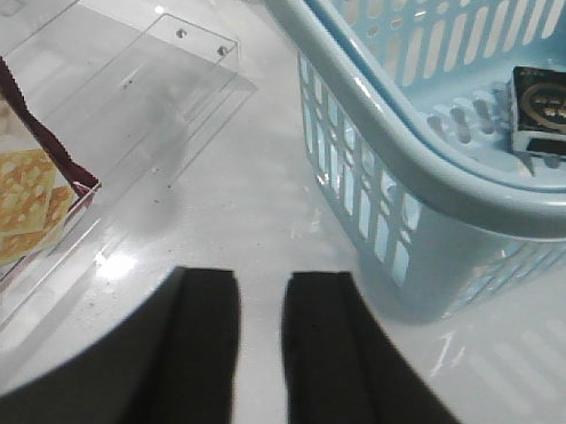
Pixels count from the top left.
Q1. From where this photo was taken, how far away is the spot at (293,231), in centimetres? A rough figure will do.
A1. 40 centimetres

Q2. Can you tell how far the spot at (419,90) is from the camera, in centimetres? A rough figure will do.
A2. 45 centimetres

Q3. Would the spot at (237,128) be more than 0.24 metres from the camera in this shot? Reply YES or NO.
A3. YES

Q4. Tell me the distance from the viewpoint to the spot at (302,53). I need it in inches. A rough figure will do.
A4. 10 inches

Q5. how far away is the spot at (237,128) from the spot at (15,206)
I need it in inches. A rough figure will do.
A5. 7 inches

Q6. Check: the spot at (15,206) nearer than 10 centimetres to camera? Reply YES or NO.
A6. NO

